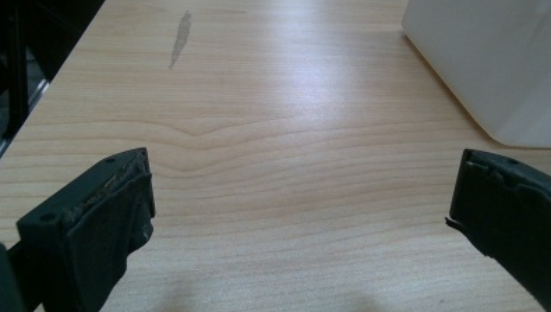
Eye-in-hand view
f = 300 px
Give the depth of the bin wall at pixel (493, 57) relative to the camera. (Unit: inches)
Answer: 6.6 in from the camera.
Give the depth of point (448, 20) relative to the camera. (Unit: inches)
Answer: 7.9 in from the camera.
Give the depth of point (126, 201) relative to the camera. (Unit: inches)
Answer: 2.9 in from the camera.
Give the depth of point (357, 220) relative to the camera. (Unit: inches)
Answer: 5.4 in from the camera.
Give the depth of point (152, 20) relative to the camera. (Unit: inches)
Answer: 9.8 in from the camera.
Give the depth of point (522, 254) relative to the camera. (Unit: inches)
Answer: 2.8 in from the camera.
